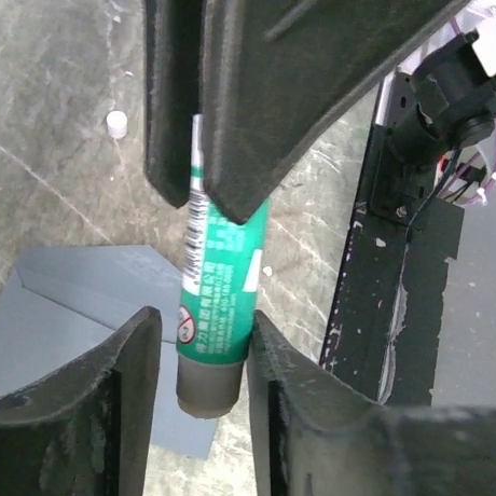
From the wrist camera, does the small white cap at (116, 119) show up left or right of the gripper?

Left.

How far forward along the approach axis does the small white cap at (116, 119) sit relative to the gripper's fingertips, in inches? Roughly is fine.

13 inches.

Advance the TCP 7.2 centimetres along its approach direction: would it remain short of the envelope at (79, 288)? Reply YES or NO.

YES.

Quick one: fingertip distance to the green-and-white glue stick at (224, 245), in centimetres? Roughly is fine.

4 centimetres.

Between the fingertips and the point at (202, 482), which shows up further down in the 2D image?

The point at (202, 482).

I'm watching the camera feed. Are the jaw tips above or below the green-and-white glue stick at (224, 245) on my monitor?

Below.

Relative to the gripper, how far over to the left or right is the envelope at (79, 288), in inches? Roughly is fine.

Left by 5 inches.

